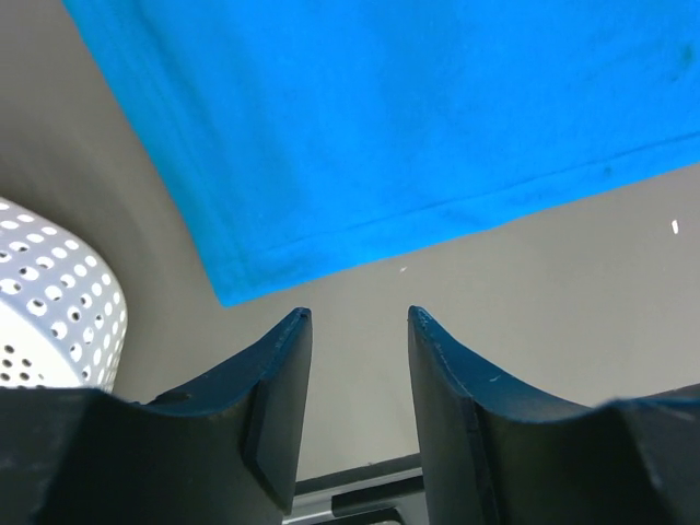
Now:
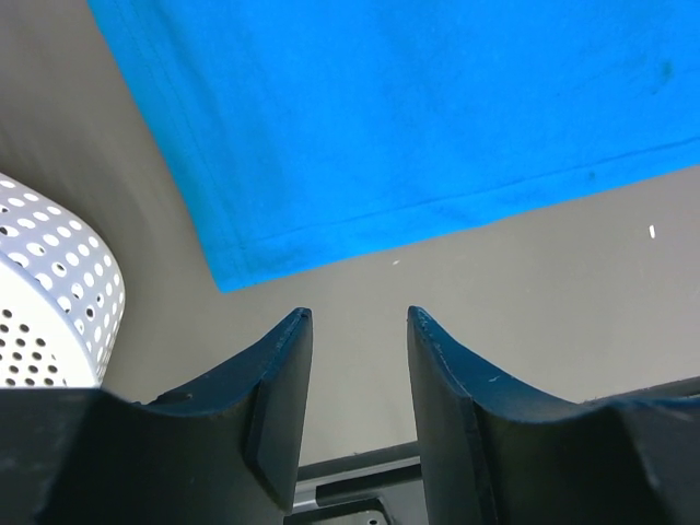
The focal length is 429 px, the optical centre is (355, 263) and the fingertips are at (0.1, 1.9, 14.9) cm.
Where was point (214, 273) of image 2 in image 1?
[216, 288]
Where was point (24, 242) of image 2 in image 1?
[16, 267]
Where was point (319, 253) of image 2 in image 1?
[323, 263]
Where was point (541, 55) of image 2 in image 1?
[548, 47]
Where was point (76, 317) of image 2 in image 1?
[73, 342]
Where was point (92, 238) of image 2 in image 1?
[90, 257]
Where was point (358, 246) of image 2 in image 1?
[362, 254]
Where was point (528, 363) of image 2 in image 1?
[544, 369]
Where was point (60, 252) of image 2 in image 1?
[55, 274]
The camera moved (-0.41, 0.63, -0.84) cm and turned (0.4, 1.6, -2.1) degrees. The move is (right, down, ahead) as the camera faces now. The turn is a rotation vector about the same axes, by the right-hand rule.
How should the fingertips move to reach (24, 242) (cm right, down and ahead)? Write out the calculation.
In image 1: (16, 267)
Lens distortion: small
Without the rotation = (16, 267) rotated by (-0.4, -1.6, 2.1) degrees = (-4, 257)
Disparity in x = -4 - 24 = -28 px
Pixels from centre = -4 - 355 = -359 px
Depth = (focal length * move right - pixels from centre * move ahead) / disparity = (429 * (-0.41) - (-359) * (-0.84)) / (-28) = (-175.89 - 301.56) / (-28) = -477.45 / (-28) = 17.1 cm
Right of the camera ~ -13.4 cm
Down from the camera ~ -0.8 cm
From the fingertips = (right, down, depth) - fingertips = (-13.4, -0.8, 17.1) - (0.1, 1.9, 14.9) = (-13.5, -2.7, 2.2) cm
Between the fingers? no
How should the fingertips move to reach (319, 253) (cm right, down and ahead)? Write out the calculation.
In image 1: (323, 263)
Lens distortion: small
Without the rotation = (323, 263) rotated by (-0.4, -1.6, 2.1) degrees = (311, 265)
Disparity in y = 265 - 253 = 12 px
Pixels from centre = 265 - 263 = 2 px
Depth = (focal length * move down - pixels from centre * move ahead) / disparity = (429 * 0.63 - 2 * (-0.84)) / 12 = (270.27 - (-1.68)) / 12 = 271.95 / 12 = 22.7 cm
Right of the camera = (x - centre x) * depth / focal length = (319 - 355) * 22.7 / 429 = -1.9 cm
Down from the camera = (y - centre y) * depth / focal length = (253 - 263) * 22.7 / 429 = -0.5 cm
From the fingertips = (right, down, depth) - fingertips = (-1.9, -0.5, 22.7) - (0.1, 1.9, 14.9) = (-2.0, -2.4, 7.8) cm
Between the fingers? no
